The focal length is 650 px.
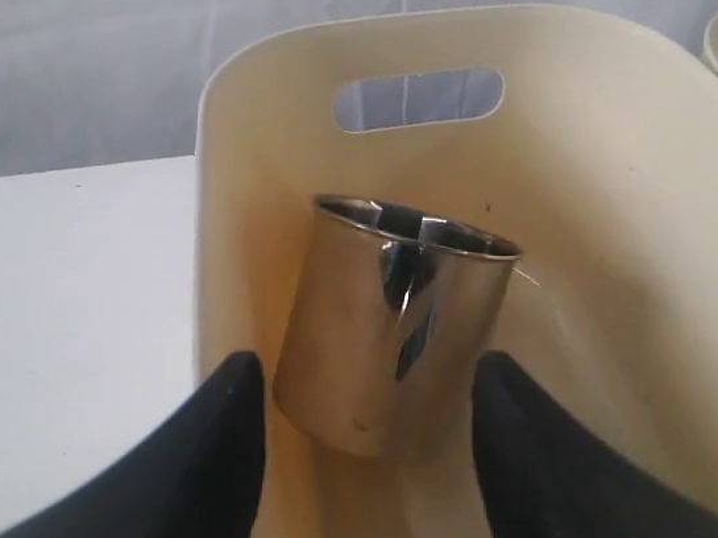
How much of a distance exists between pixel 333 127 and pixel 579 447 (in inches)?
8.55

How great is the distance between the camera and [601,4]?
0.476m

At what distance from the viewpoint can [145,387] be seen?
0.313m

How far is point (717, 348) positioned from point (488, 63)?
5.64 inches

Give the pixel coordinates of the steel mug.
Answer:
(395, 321)

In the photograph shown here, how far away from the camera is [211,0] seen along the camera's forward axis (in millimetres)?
428

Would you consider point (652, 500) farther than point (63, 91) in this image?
No

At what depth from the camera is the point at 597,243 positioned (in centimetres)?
29.9

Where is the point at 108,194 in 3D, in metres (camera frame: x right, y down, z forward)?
(-0.156, -0.047, 0.405)

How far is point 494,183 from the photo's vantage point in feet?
1.049

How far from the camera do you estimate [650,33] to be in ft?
0.797

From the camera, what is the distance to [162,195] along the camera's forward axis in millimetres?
404

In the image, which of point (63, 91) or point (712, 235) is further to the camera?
point (63, 91)

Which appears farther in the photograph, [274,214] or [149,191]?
[149,191]

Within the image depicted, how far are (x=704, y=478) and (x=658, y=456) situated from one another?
2.3cm

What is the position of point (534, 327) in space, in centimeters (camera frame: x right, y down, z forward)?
(8.7, 2.9, 32.6)

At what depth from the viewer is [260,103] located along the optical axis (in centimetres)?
25.6

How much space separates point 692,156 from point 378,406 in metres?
0.144
